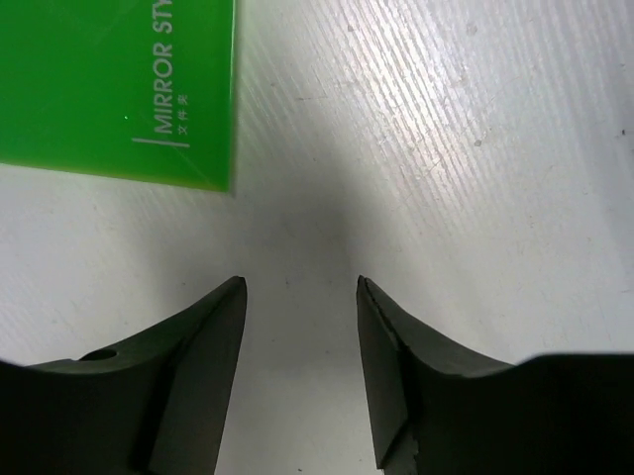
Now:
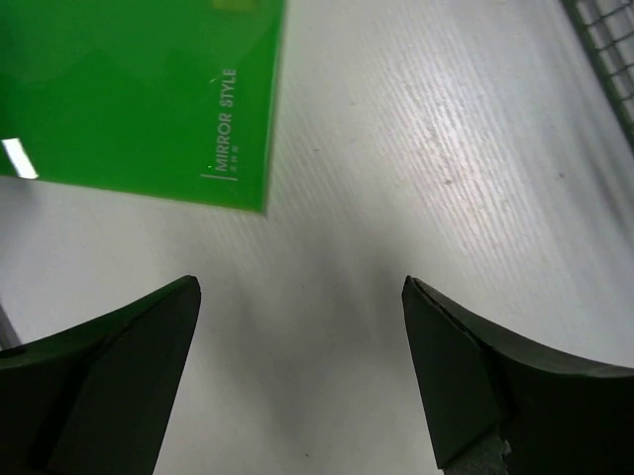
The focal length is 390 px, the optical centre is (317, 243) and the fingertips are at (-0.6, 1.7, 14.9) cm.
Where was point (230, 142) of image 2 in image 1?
[173, 90]
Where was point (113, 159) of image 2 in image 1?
out of view
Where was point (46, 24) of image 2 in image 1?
out of view
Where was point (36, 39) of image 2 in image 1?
out of view
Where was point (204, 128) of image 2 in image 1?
[131, 66]
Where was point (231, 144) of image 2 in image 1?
[175, 93]
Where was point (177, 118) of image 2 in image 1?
[86, 50]
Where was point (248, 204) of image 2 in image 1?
[209, 179]
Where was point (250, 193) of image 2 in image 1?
[210, 164]
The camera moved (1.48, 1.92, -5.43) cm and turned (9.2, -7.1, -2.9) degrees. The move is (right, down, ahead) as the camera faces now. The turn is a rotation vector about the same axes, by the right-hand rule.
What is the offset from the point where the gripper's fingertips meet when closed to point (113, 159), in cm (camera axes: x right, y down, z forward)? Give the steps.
In image 1: out of view, so can't triangulate
Estimated depth ~ 22.4 cm
Right of the camera ~ -11.9 cm
Down from the camera ~ -4.9 cm
Offset = (right, down, depth) - fingertips = (-11.9, -4.9, 22.4) - (-0.6, 1.7, 14.9) = (-11.3, -6.6, 7.5) cm
If I closed now, would that point be between the fingertips? no
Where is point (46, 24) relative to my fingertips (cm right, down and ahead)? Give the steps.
In image 1: out of view, so can't triangulate
Estimated depth ~ 22.1 cm
Right of the camera ~ -15.6 cm
Down from the camera ~ -12.6 cm
Offset = (right, down, depth) - fingertips = (-15.6, -12.6, 22.1) - (-0.6, 1.7, 14.9) = (-15.0, -14.3, 7.2) cm
If I closed now, would that point be between the fingertips? no
